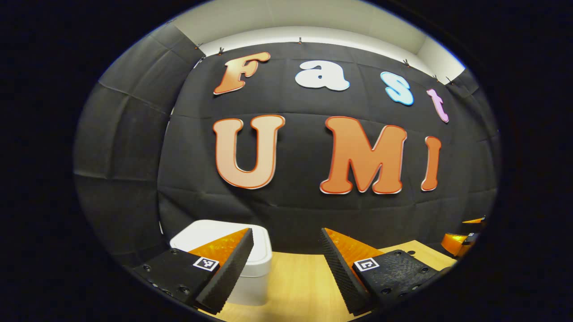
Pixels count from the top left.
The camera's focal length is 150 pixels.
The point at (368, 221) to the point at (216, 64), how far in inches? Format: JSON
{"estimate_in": 54.3}
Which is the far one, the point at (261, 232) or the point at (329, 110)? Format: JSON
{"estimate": "point at (329, 110)"}
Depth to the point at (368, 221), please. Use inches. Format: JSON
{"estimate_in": 20.3}
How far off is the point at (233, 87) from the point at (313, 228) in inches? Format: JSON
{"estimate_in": 34.5}
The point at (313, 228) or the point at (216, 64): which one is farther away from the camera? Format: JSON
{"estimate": "point at (216, 64)"}
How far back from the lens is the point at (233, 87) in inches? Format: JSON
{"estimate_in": 24.7}
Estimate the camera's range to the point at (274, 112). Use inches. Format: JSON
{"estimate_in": 22.2}
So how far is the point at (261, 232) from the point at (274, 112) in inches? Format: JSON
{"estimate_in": 20.2}
